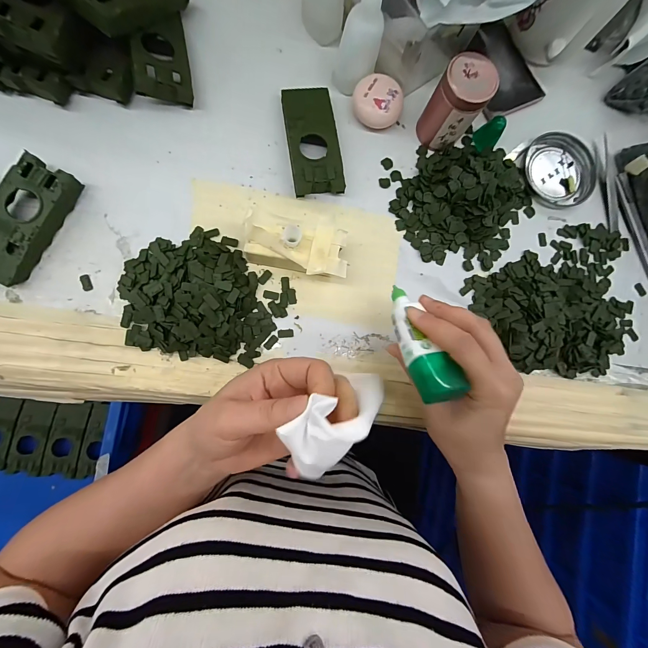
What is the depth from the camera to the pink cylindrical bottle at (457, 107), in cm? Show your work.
Opposite edges: (484, 55), (431, 150)
Actual span parallel to the image plane ≈ 9.9 cm
Apparent span = √((484 − 431)² + (150 − 55)²) = 109 px
Focal length ≈ 310 px
Distance from the camera = focal length × actual span / apparent span = 310 × 9.9 / 109 = 28.2 cm
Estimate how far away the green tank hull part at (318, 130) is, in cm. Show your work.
Opposite edges: (305, 88), (321, 193)
Actual span parallel to the image plane ≈ 10.0 cm
Apparent span = √((321 − 305)² + (193 − 88)²) = 106 px
Distance from the camera = focal length × actual span / apparent span = 310 × 10.0 / 106 = 29.2 cm
